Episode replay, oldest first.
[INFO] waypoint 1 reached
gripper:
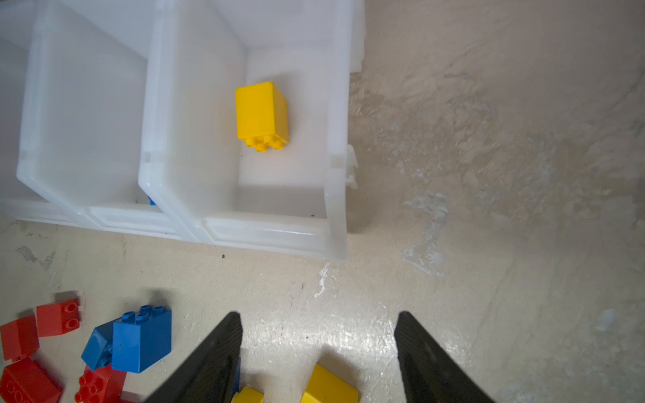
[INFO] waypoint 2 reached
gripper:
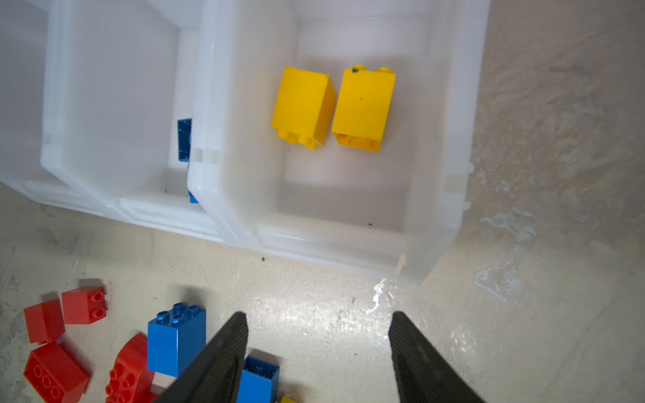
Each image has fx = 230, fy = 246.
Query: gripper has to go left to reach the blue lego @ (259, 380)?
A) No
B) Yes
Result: B
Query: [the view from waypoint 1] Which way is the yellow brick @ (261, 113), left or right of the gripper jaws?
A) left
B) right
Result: A
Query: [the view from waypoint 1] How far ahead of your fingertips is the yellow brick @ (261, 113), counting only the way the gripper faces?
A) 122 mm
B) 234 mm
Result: A
